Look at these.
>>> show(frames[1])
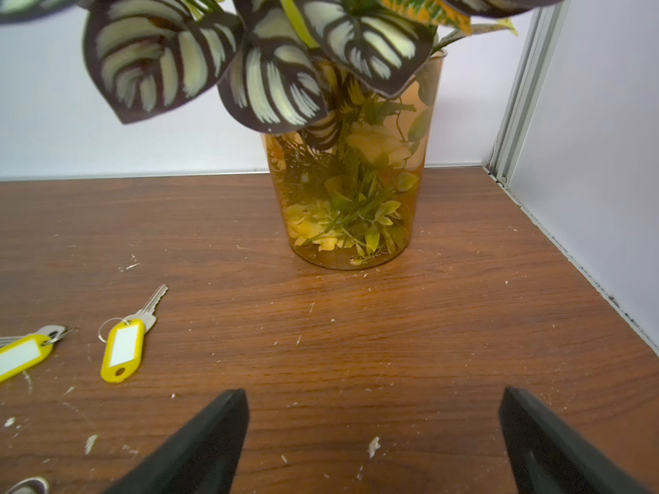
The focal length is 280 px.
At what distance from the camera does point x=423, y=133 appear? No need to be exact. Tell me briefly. The distance between the lens and point x=423, y=133 is 22 centimetres.
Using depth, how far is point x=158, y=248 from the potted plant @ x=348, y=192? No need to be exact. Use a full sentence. The segment joining point x=158, y=248 and the potted plant @ x=348, y=192 has a length of 24 centimetres.
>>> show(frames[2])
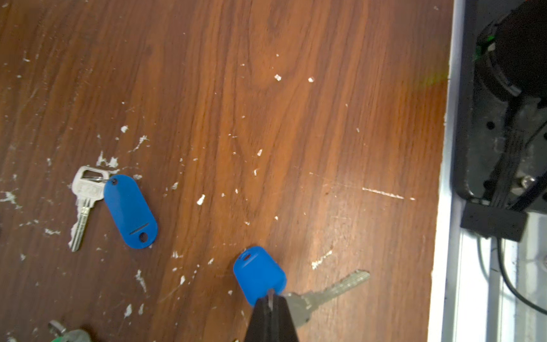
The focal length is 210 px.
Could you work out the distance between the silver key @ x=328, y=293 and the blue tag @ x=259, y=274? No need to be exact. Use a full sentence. Measured point to point, the silver key @ x=328, y=293 and the blue tag @ x=259, y=274 are 5 centimetres apart.
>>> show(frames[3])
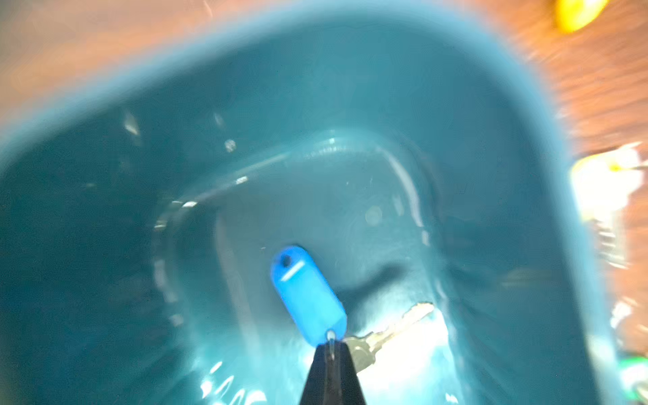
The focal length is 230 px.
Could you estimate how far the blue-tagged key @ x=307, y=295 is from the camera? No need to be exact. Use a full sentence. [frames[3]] Looking through the camera, the blue-tagged key @ x=307, y=295 is about 10 centimetres away.
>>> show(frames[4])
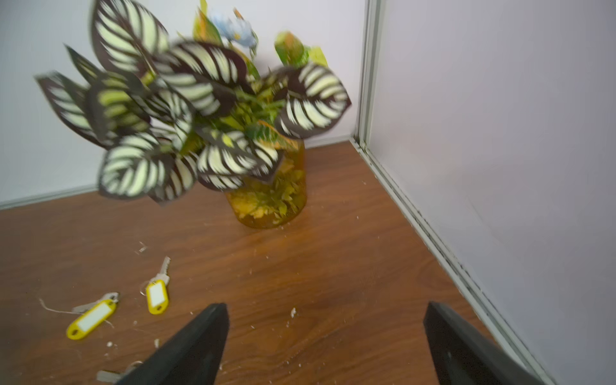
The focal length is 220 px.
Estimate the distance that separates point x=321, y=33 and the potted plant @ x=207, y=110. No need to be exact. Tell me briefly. Straight-line distance, point x=321, y=33 to the potted plant @ x=207, y=110: 39 centimetres.
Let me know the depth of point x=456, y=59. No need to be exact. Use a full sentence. The distance from the camera to point x=456, y=59 comes out to 30 centimetres.
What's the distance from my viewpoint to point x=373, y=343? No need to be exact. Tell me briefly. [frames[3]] The z-distance from the camera to point x=373, y=343 is 11 centimetres.
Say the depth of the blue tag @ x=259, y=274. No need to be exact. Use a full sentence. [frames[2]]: From where the picture was taken, the blue tag @ x=259, y=274 is about 13 centimetres away.
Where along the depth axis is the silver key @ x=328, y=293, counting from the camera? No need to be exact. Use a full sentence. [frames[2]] From the lens, the silver key @ x=328, y=293 is about 14 centimetres away.
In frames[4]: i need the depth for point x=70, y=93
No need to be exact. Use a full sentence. From where the picture was taken, point x=70, y=93 is about 17 centimetres away.
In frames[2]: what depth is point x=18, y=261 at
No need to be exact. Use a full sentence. The distance from the camera to point x=18, y=261 comes out to 13 centimetres.
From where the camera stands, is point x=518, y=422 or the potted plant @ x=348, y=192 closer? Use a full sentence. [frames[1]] Of point x=518, y=422 and the potted plant @ x=348, y=192, the camera is closer to point x=518, y=422.
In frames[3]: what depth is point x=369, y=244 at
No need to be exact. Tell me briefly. Along the camera's viewing axis, point x=369, y=244 is 11 centimetres out.
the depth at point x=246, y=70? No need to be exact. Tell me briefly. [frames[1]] Point x=246, y=70 sits 13 centimetres from the camera.
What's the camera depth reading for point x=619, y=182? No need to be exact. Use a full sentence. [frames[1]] Relative to the camera, point x=619, y=182 sits at a depth of 26 centimetres.
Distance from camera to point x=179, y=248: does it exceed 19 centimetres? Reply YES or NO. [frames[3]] NO
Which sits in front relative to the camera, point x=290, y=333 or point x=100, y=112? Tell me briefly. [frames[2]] Depth-wise, of point x=290, y=333 and point x=100, y=112, the nearer is point x=290, y=333.
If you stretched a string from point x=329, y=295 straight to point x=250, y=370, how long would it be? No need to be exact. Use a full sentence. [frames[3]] The real-world distance between point x=329, y=295 and point x=250, y=370 is approximately 7 centimetres.
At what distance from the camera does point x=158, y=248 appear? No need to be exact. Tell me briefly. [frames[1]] The scene depth at point x=158, y=248 is 34 centimetres.
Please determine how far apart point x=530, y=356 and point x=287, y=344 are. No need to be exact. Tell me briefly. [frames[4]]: Straight-line distance, point x=530, y=356 to point x=287, y=344: 30 centimetres.
